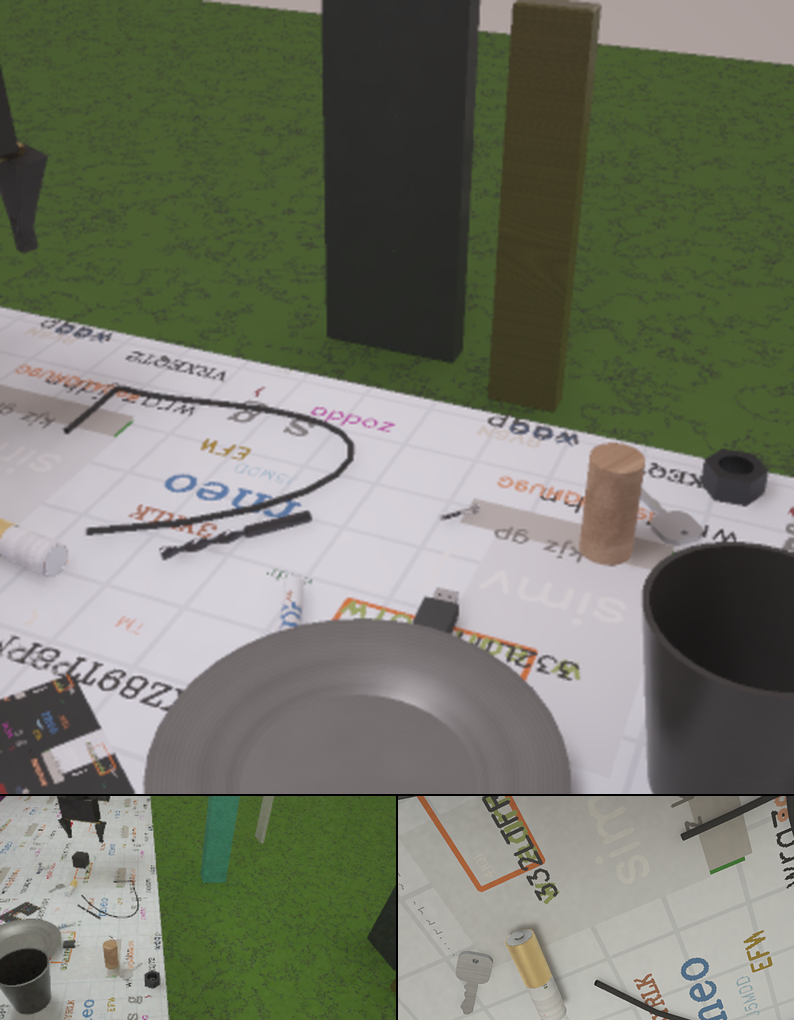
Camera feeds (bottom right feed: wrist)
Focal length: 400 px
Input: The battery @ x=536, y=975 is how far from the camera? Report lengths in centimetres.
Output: Close to 24.1cm.
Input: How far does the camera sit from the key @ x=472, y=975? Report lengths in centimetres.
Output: Roughly 25.4cm from the viewpoint.
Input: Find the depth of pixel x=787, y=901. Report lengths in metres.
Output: I'd estimate 0.255m.
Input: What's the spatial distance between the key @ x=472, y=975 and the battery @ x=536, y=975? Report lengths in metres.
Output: It comes to 0.045m.
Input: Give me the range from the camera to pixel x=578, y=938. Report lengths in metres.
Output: It's 0.253m away.
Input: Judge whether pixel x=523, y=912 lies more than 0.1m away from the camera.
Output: Yes
